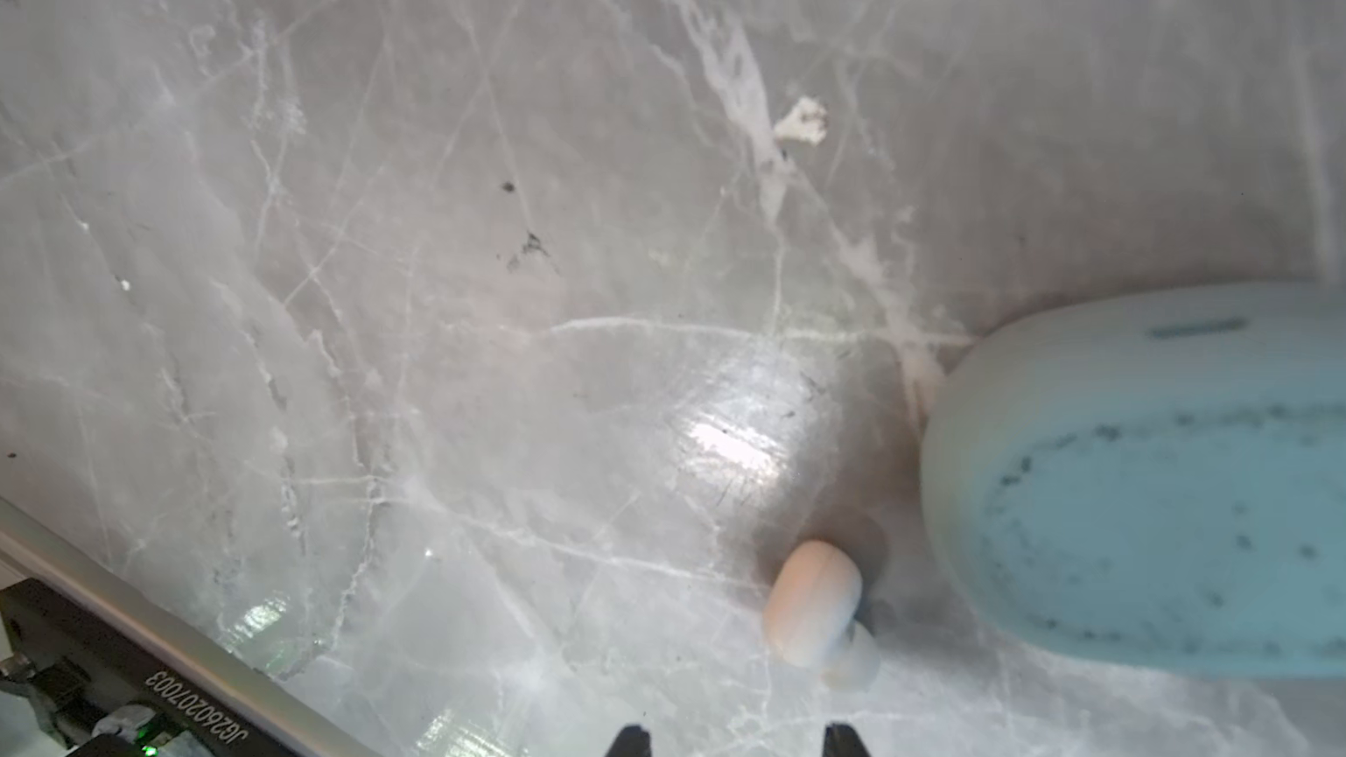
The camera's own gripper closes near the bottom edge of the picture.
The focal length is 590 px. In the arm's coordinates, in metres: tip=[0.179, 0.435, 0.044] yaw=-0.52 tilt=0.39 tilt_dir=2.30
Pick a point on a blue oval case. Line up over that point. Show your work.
Blue oval case: pixel (1254, 477)
Where the gripper would land: (778, 642)
Error right in the picture ≈ 0.055 m
Error up in the picture ≈ 0.055 m
Picture right, in the arm's axes = (cos(yaw), sin(yaw)) = (cos(-0.52), sin(-0.52)) = (0.868, -0.497)
Picture up, in the arm's axes = (-sin(yaw), cos(yaw)) = (0.497, 0.868)
Move = error right × picture right + error up × picture up = 0.055 × (0.868, -0.497) + 0.055 × (0.497, 0.868) = (0.075, 0.020) m
Goal = tip + move = (0.179, 0.435) + (0.075, 0.020) = (0.254, 0.455) m
Length of the move = √(0.075² + 0.020²) = 0.078 m
Already lined up (within 0.02 m)? 0.078 ≥ 0.02, so no
